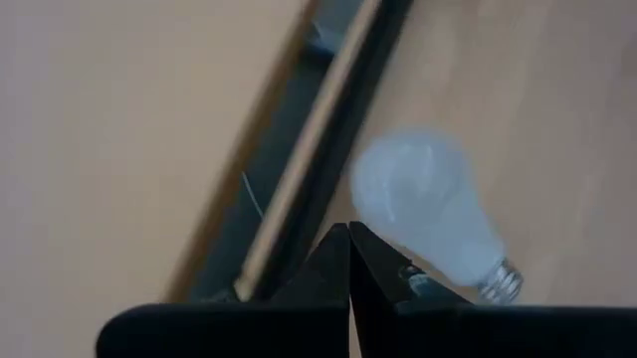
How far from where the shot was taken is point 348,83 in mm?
191

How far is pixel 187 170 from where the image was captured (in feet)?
0.71

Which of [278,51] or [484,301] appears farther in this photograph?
[278,51]

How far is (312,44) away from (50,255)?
0.23 meters

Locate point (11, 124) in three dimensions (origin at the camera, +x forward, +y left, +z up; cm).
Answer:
(25.3, 24.6, 4.6)

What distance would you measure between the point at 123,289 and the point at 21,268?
85mm

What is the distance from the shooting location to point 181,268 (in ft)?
0.66

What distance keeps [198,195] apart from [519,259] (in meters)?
0.19

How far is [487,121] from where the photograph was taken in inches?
7.51

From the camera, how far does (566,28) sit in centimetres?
19.5

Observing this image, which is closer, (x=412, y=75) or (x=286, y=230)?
(x=286, y=230)

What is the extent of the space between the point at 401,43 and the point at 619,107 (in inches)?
5.10

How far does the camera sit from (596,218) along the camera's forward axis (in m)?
0.17

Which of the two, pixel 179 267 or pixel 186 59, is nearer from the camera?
pixel 179 267

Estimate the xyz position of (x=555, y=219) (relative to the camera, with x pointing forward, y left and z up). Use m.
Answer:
(0.173, -0.127, -0.020)

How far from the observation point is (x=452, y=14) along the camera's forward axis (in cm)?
21.1

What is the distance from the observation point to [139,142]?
228 mm

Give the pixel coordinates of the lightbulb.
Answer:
(429, 214)
